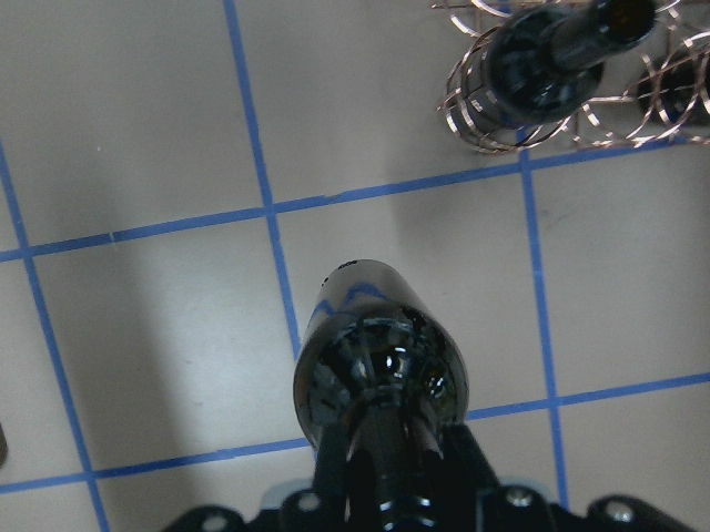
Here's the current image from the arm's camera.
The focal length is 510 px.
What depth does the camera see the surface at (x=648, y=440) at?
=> 52 cm
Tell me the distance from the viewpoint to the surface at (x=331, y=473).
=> 13 cm
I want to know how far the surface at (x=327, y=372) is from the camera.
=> 21 cm
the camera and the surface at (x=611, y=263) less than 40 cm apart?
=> no
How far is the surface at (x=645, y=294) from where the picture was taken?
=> 50 cm
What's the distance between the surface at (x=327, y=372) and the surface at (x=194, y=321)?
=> 33 cm
